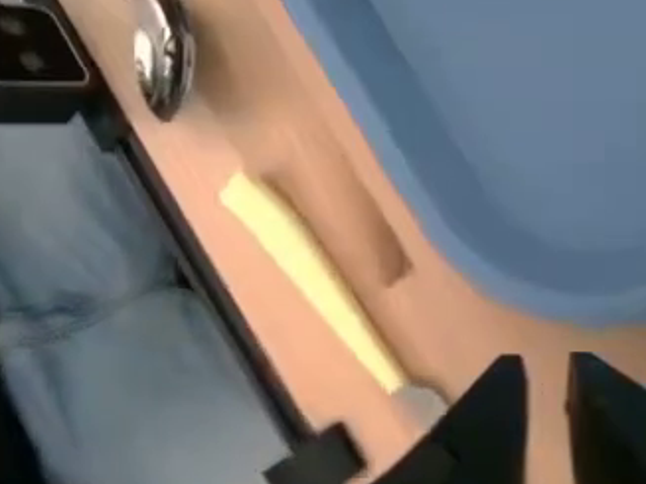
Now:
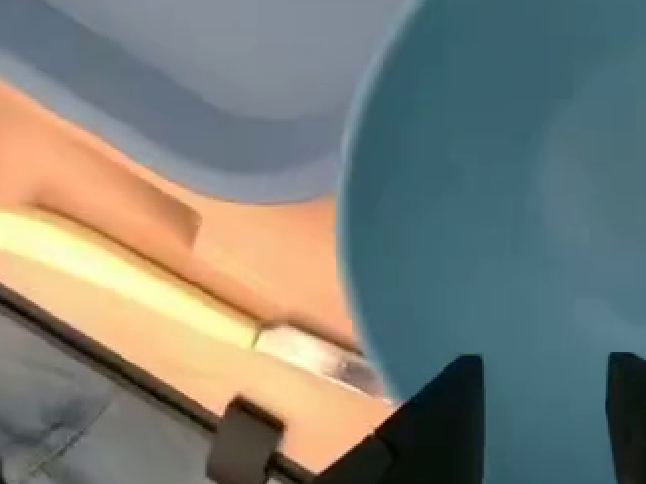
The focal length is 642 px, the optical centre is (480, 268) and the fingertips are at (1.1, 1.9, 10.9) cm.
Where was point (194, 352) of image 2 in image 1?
[331, 372]
